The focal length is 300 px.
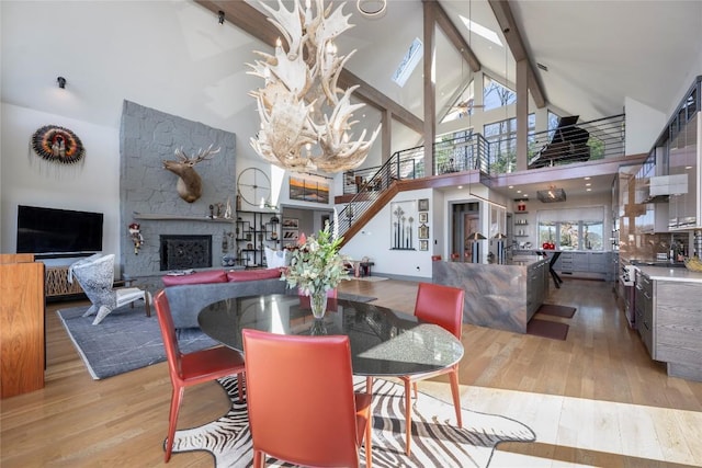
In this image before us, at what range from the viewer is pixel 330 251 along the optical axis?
75.1 inches

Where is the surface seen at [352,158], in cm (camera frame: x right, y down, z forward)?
(2, -95, 378)

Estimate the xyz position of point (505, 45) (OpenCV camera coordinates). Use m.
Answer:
(4.33, -5.30, 8.47)

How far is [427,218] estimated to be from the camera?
8.55 metres

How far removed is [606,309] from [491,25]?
735 centimetres

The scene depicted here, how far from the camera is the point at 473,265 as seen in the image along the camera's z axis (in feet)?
14.9

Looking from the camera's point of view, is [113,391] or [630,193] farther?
[630,193]

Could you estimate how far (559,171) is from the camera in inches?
273

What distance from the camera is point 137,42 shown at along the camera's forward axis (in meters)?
5.66

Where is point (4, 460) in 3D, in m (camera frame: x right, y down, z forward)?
(-1.98, 1.30, 1.73)

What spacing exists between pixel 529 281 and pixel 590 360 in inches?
49.9

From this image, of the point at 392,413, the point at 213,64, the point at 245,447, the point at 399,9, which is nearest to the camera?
the point at 245,447

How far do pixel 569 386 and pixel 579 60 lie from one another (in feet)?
20.9

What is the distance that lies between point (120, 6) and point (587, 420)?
26.9 feet

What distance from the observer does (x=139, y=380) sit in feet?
8.90

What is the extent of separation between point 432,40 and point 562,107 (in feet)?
17.1

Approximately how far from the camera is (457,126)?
12.7 metres

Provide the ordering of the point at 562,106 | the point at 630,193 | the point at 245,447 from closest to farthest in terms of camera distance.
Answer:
the point at 245,447
the point at 630,193
the point at 562,106

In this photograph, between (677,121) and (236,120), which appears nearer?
(677,121)

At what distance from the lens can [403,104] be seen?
37.3ft

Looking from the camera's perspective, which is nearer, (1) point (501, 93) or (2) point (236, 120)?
(2) point (236, 120)

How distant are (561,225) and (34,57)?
1351 centimetres

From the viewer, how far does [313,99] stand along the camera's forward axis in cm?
379
